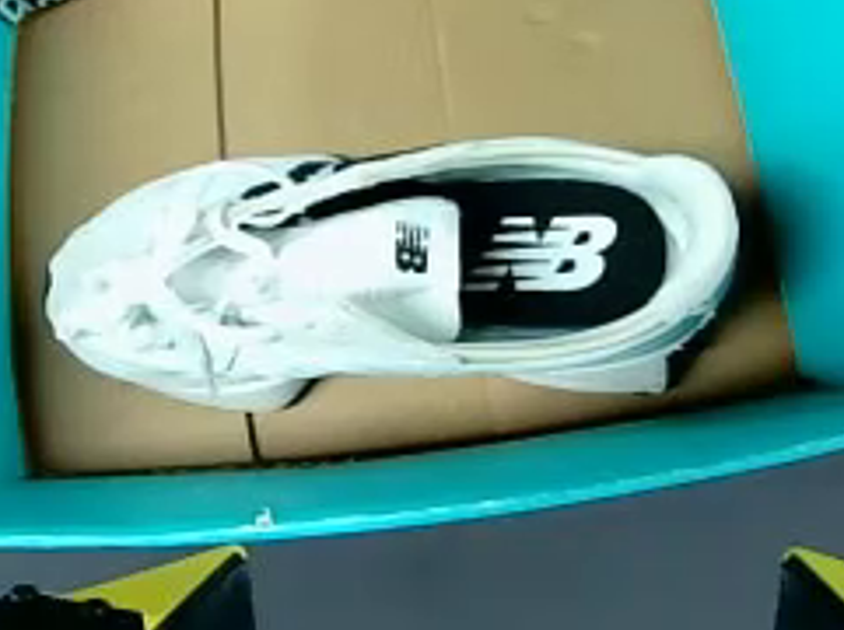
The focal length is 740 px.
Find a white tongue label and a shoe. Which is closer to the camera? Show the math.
White tongue label: pixel (383, 257), depth ~ 24.7 cm
Shoe: pixel (555, 264), depth ~ 28.3 cm
Comparison: 24.7 < 28.3
Answer: white tongue label
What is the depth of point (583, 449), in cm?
23.8
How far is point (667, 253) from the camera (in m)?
0.280
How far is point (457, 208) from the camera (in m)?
0.258
